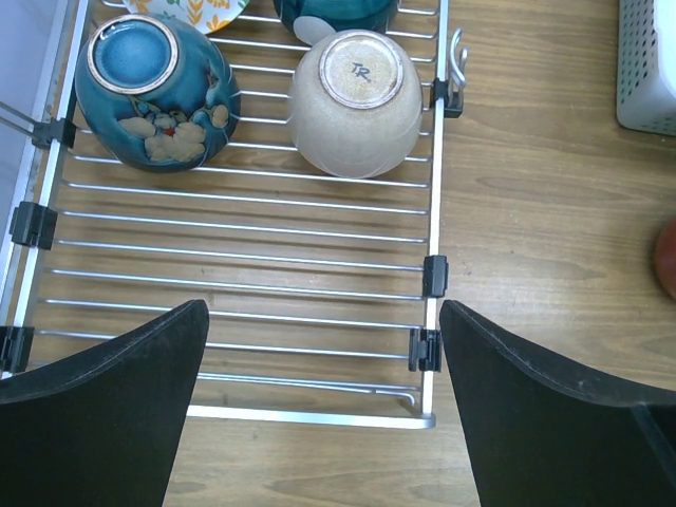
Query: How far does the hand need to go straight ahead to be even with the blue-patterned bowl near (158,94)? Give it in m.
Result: approx. 0.186 m
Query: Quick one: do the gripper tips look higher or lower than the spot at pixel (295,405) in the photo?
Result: higher
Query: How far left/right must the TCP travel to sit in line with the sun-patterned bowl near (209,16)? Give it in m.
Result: 0.106 m left
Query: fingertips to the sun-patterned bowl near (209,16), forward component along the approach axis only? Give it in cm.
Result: approx. 30.3 cm
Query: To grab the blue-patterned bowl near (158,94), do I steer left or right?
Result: left
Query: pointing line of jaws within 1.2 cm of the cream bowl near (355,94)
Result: nope
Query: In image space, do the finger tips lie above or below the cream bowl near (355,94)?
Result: below
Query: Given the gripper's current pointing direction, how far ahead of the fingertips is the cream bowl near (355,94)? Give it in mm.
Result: approx. 194 mm
